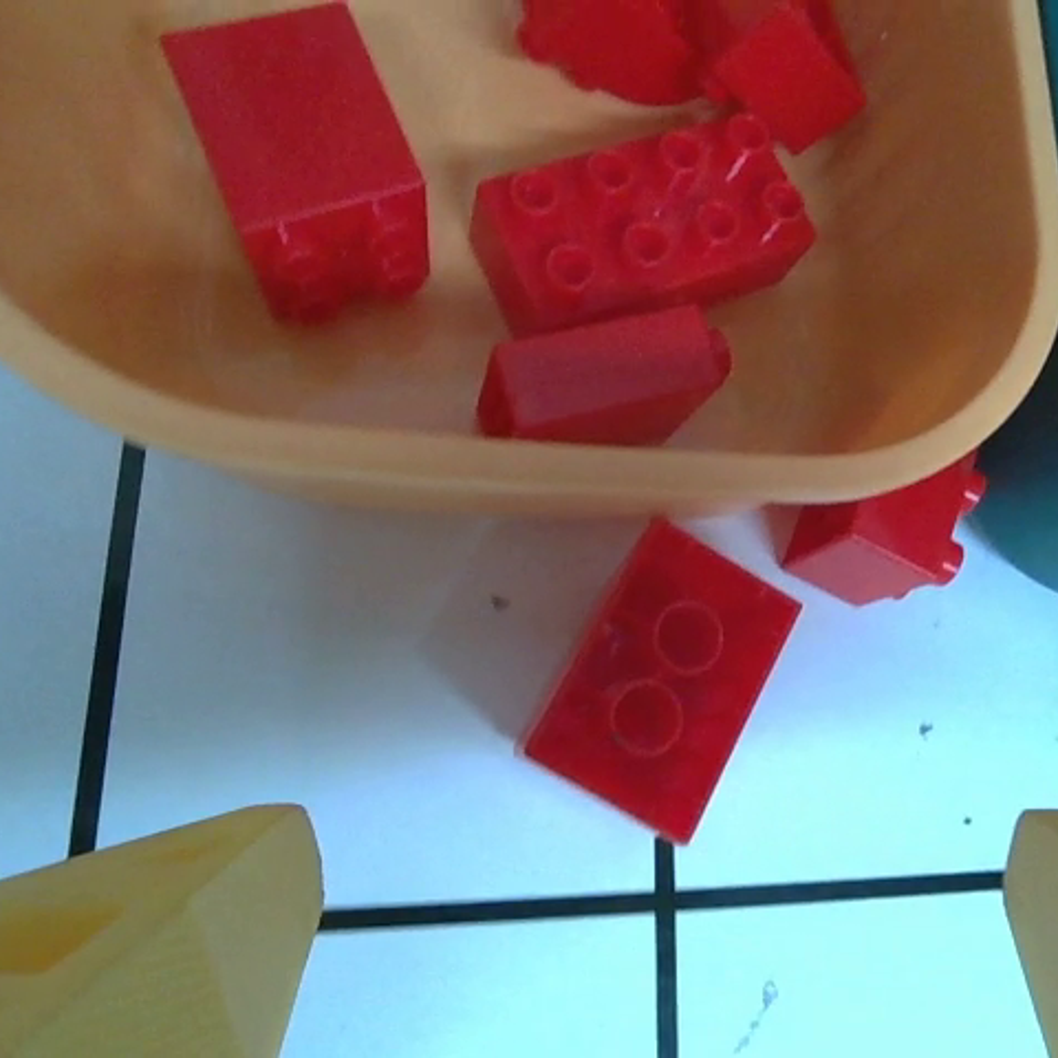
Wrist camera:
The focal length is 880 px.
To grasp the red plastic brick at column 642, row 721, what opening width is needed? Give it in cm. 3.2 centimeters
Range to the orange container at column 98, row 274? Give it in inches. 5.2 inches
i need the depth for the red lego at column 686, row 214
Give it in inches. 6.7 inches
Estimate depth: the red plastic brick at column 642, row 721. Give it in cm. 14.9 centimeters
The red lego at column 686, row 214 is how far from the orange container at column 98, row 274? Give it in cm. 10.2 centimeters
